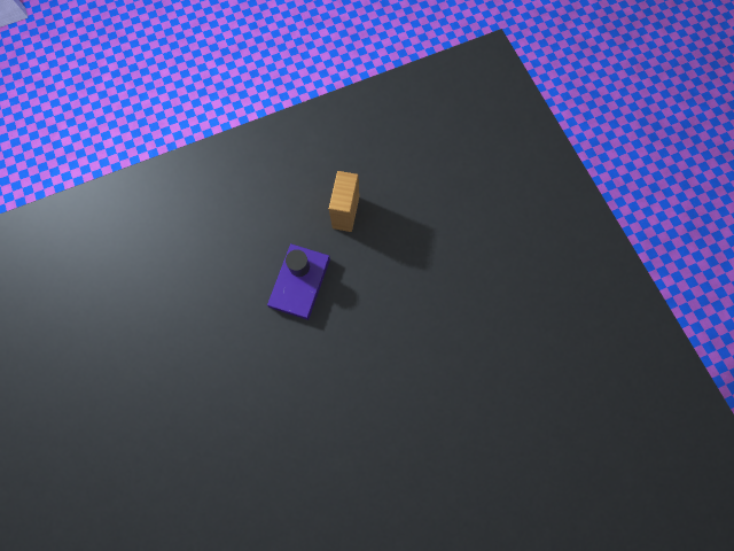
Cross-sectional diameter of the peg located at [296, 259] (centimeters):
2.2
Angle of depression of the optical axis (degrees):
75
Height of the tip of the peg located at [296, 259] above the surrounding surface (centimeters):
2.5
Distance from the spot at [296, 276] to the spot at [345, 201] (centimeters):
9.6
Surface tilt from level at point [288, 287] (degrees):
0
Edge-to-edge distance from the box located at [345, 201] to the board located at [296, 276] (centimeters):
3.5
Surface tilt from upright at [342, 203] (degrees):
89
